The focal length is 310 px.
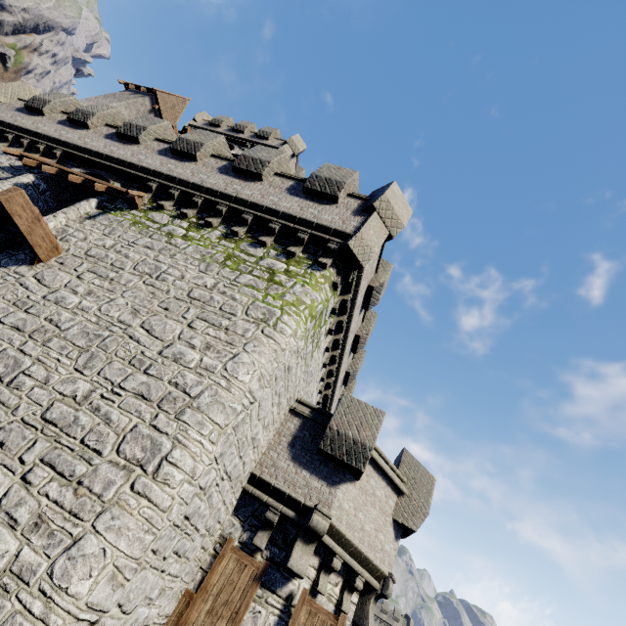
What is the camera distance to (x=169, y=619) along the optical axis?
6738 millimetres

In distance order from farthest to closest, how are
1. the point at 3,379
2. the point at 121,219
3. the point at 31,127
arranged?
the point at 31,127 → the point at 121,219 → the point at 3,379

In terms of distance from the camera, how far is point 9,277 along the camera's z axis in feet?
25.6

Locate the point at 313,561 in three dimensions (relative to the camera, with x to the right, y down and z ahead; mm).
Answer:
(12, 6263, 7875)

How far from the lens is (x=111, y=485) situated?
15.8 ft

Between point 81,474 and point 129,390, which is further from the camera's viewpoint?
point 129,390

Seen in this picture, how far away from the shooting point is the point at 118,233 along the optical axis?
30.9ft

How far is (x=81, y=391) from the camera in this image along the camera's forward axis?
19.2 feet

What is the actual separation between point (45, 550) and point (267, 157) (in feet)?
38.6

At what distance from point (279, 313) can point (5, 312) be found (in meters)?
6.11

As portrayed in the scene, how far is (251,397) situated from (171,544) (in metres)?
2.76

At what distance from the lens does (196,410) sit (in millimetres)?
5746

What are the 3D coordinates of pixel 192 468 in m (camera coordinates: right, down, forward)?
(-2.06, 2.64, 5.33)

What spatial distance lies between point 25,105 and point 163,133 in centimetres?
731

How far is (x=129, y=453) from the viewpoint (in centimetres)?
516

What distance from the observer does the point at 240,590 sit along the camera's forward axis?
7.14m

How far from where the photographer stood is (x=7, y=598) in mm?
3898

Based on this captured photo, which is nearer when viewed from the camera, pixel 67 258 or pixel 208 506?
pixel 208 506

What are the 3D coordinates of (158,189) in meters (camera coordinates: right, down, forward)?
(-5.49, -4.41, 11.16)

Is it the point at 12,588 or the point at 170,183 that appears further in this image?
the point at 170,183

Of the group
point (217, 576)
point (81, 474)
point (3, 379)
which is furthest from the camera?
point (217, 576)

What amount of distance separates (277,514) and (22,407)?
234 inches

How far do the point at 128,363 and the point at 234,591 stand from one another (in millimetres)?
5709
